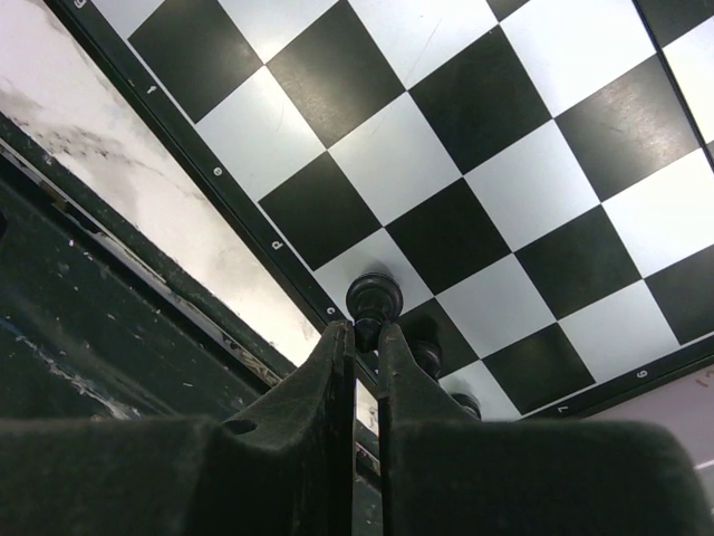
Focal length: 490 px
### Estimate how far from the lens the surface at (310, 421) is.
about 7.4 cm

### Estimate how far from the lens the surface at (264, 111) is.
about 15.6 cm

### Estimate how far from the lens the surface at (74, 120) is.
about 18.7 cm

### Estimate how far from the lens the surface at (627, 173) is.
about 14.3 cm

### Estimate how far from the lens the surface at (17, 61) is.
about 18.2 cm

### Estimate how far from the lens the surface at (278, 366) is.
about 21.9 cm

